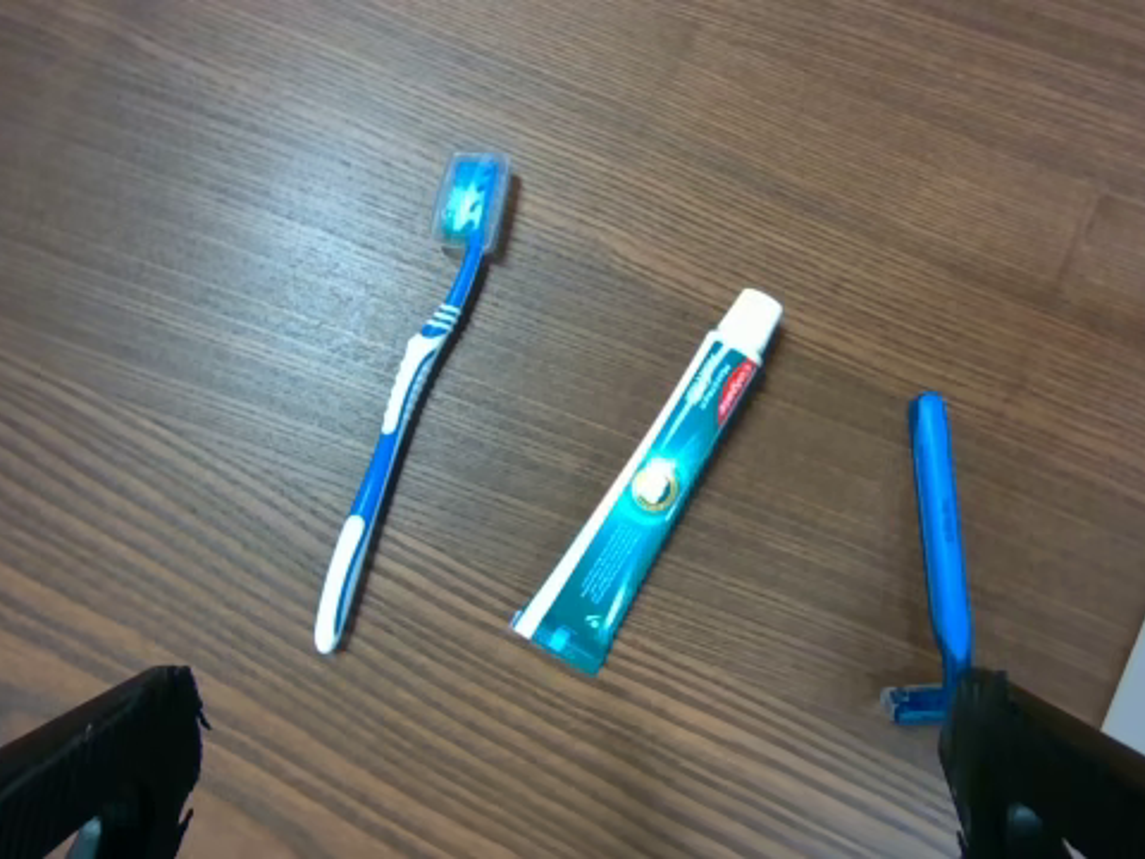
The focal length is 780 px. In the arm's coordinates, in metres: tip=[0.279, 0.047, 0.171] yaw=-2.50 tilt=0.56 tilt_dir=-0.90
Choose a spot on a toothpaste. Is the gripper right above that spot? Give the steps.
Toothpaste: pixel (566, 621)
Going straight down, the gripper lands at: (582, 581)
Offset right in the image ≈ -0.006 m
Offset up in the image ≈ -0.014 m
Image right, in the arm's axes = (cos(yaw), sin(yaw)) = (cos(-2.50), sin(-2.50)) = (-0.801, -0.598)
Image up, in the arm's axes = (-sin(yaw), cos(yaw)) = (0.598, -0.801)
Move = offset right × image right + offset up × image up = -0.006 × (-0.801, -0.598) + (-0.014) × (0.598, -0.801) = (-0.004, 0.015) m
New position = tip + move = (0.279, 0.047) + (-0.004, 0.015) = (0.275, 0.062) m
Length of the move = √((-0.004)² + 0.015²) = 0.016 m
Lined up (within 0.02 m)? 0.016 < 0.02, so yes
